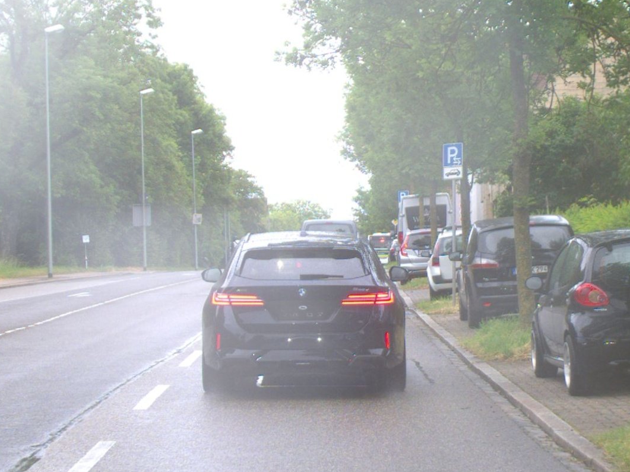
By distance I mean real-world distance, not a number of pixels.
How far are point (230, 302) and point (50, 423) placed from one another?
6.53ft

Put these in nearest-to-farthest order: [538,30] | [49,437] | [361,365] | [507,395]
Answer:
[49,437]
[361,365]
[507,395]
[538,30]

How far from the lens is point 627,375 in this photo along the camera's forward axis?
1797 cm

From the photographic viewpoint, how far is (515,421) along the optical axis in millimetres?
17630

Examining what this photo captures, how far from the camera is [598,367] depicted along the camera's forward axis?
17740 millimetres

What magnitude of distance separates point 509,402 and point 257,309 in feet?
8.07

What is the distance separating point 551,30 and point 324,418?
8964 millimetres

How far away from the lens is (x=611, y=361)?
695 inches

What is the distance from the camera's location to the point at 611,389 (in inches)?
703

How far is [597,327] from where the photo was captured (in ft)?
58.1

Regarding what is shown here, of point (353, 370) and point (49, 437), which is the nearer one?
point (49, 437)

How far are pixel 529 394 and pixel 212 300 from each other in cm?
296

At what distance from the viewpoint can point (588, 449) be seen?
45.9 ft

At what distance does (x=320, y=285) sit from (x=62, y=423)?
2.68m

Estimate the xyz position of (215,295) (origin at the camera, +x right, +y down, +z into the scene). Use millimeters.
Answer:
(-874, 520, 17852)

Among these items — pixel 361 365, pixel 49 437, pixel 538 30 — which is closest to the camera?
pixel 49 437

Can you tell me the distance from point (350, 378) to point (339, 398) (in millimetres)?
218

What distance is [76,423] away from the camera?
53.6 feet

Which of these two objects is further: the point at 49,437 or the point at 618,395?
the point at 618,395

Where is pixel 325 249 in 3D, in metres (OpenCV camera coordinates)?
(0.09, 0.12, 17.82)

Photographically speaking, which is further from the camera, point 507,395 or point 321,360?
point 507,395

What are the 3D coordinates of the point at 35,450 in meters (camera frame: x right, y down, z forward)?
(-1.98, 1.50, 14.36)

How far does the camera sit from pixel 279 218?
17.7 m
